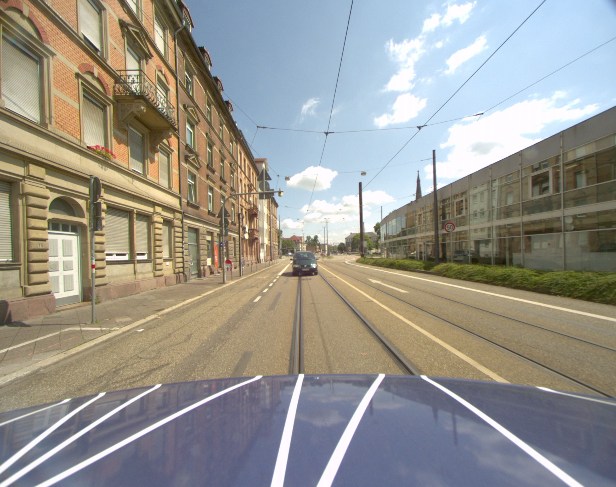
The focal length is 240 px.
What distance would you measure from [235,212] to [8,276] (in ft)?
65.8

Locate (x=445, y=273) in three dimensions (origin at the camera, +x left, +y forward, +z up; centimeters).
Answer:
(-772, 1363, -171)

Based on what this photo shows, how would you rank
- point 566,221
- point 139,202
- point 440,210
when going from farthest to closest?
1. point 440,210
2. point 566,221
3. point 139,202

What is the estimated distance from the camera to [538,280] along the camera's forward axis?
8774 millimetres

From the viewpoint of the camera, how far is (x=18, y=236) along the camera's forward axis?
18.5 ft

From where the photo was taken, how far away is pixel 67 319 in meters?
6.12

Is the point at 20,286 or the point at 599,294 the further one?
the point at 599,294

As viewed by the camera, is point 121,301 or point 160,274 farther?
point 160,274

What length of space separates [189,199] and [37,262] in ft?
34.2

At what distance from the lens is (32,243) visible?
5.83 meters

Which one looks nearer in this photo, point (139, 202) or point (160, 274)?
point (139, 202)

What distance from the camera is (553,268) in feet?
42.4

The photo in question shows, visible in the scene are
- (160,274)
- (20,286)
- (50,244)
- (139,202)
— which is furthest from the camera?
(160,274)

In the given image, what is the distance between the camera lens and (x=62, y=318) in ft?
20.4

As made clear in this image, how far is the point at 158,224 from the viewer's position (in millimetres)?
11235

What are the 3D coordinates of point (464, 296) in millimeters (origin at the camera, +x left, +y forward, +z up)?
(-5363, 8252, -1848)

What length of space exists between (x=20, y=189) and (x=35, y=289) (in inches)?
98.0

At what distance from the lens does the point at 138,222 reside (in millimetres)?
10271

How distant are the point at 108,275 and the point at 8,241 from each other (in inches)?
117

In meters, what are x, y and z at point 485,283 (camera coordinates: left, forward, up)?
(-7.68, 10.49, -1.75)

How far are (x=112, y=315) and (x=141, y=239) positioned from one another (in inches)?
188

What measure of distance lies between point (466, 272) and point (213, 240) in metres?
16.8

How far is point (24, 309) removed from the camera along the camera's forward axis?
5.50 m
